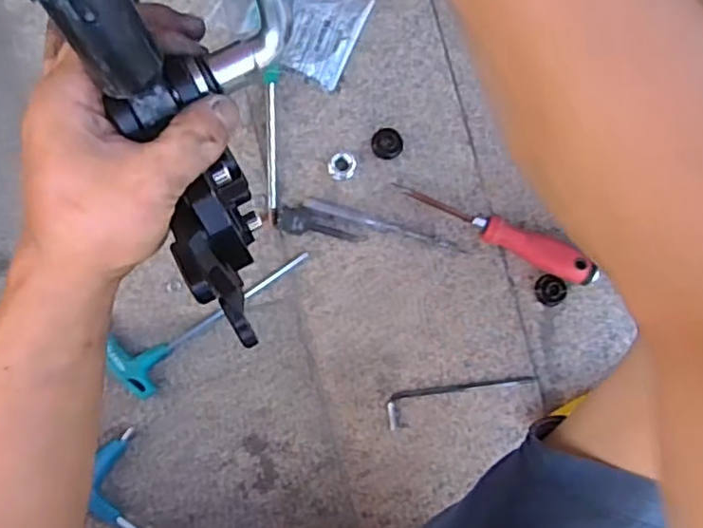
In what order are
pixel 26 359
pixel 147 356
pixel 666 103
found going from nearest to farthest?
1. pixel 666 103
2. pixel 26 359
3. pixel 147 356

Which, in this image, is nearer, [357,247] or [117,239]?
[117,239]

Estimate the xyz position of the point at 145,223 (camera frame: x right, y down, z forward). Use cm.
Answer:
(-8.7, -1.7, 27.8)

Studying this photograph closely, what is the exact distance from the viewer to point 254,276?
1.996 feet

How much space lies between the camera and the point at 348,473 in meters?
0.596

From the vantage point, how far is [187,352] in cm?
59.5

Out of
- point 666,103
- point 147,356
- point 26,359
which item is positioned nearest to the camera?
point 666,103

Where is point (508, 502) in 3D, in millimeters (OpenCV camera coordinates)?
(105, 159, 432)

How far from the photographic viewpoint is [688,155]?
20.1cm

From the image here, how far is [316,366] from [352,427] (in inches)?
2.60

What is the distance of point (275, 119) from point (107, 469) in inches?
13.66

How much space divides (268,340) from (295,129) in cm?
20.1

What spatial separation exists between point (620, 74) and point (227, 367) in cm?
46.8

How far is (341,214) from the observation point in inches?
23.83

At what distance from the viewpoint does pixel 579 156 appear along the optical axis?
0.733 feet

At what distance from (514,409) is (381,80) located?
340 millimetres

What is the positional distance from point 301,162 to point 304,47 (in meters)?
0.105

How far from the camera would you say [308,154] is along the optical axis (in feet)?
2.056

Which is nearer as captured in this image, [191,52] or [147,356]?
[191,52]

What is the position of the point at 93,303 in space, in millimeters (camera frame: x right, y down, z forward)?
(-112, 17, 289)

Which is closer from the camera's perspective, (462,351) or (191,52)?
(191,52)

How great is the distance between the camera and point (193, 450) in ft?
1.933

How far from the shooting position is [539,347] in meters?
0.618
